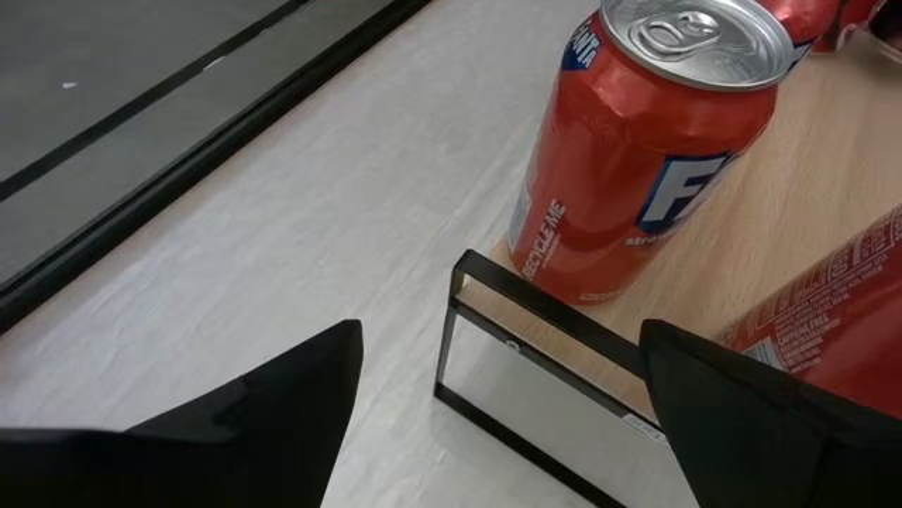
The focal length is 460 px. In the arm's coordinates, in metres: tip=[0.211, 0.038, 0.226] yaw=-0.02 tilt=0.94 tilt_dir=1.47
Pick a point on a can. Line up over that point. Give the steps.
Can: at (674, 65)
Where the gripper would land: (433, 482)
Error right in the image ≈ 0.044 m
Error up in the image ≈ 0.063 m
Image right, in the arm's axes = (cos(yaw), sin(yaw)) = (cos(-0.02), sin(-0.02)) = (1.000, -0.020)
Image up, in the arm's axes = (-sin(yaw), cos(yaw)) = (0.020, 1.000)
Move = error right × image right + error up × image up = 0.044 × (1.000, -0.020) + 0.063 × (0.020, 1.000) = (0.045, 0.062) m
Target = tip + move = (0.211, 0.038) + (0.045, 0.062) = (0.256, 0.100) m
Length of the move = √(0.045² + 0.062²) = 0.077 m
Lined up to begin with (within 0.02 m)? 0.077 ≥ 0.02, so no
